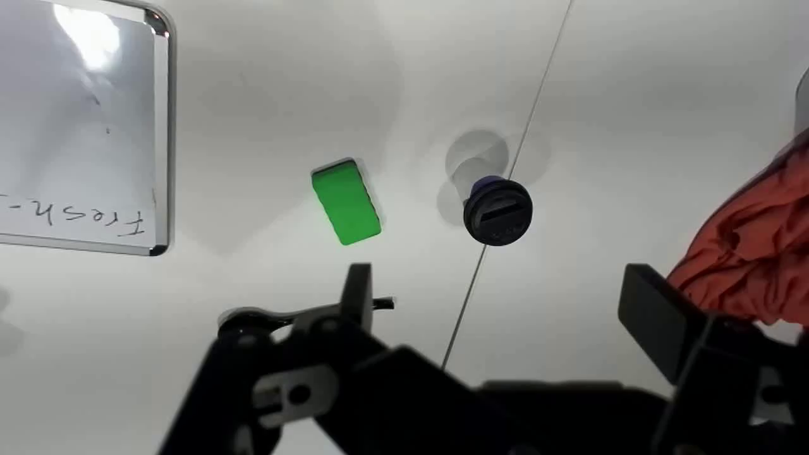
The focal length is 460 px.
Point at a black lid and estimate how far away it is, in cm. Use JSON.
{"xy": [498, 212], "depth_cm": 50.3}
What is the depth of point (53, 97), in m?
0.44
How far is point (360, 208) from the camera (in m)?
0.57
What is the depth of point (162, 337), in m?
0.65
